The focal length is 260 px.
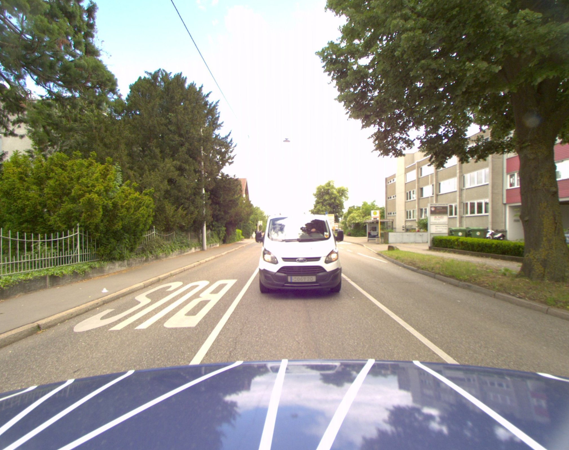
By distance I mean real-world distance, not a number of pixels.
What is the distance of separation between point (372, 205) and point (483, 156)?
5073cm

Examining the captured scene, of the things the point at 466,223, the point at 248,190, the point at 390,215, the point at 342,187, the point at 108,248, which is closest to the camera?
the point at 108,248

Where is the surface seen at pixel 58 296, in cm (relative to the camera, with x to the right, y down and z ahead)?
(-567, 179, 643)

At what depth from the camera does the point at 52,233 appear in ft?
24.9

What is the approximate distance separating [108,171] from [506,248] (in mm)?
16751

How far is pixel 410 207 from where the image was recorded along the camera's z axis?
43663mm

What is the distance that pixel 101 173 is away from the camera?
882 cm

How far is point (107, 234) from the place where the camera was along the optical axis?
8675 millimetres

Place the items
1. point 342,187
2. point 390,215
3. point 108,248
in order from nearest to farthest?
point 108,248, point 390,215, point 342,187

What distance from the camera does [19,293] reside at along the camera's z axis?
582 centimetres

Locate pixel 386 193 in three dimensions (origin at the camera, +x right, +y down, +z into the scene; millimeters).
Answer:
(21239, -6439, 53308)

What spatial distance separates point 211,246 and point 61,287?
13817mm

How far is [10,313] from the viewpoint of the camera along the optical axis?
5.13 m

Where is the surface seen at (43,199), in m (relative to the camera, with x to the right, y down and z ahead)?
(-7.77, -0.81, 8.32)

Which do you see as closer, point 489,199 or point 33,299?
point 33,299

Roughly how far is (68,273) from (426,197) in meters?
42.1

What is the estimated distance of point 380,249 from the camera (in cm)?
2015

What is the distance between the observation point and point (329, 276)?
553 cm

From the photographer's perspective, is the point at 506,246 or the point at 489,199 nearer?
the point at 506,246

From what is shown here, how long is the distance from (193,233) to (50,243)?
9.56 meters

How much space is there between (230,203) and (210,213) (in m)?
3.06

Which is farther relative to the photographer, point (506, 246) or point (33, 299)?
point (506, 246)

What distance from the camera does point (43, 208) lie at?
7678 millimetres
